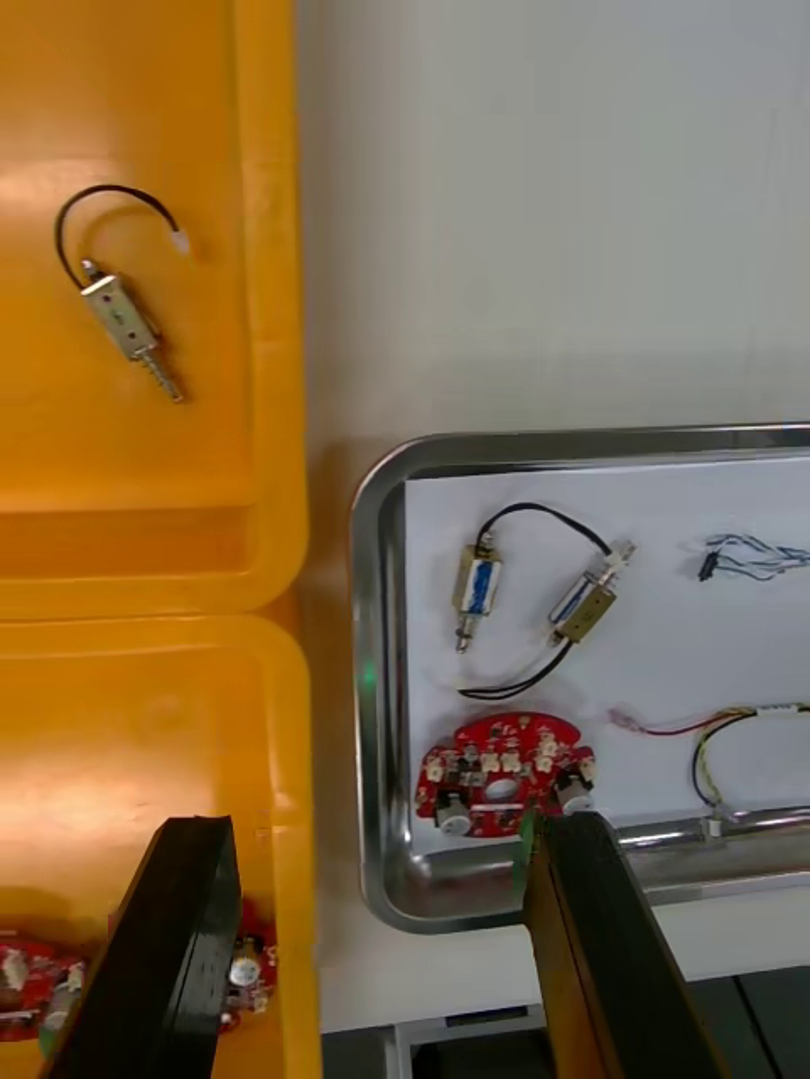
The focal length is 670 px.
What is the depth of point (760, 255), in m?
0.290
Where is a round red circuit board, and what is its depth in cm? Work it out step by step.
Position in the image: (488, 778)
Edges: (417, 814), (580, 736)
Size in the image = sqrt((580 - 417)^2 + (814 - 736)^2) = 181 px
Real size ≈ 9.3 cm
Depth = focal length * real size / size in the image = 670 * 9.3 / 181 = 34.4 cm
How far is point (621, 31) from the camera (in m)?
0.256
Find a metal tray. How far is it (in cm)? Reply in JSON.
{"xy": [400, 885], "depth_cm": 33.8}
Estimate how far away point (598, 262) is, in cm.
28.0
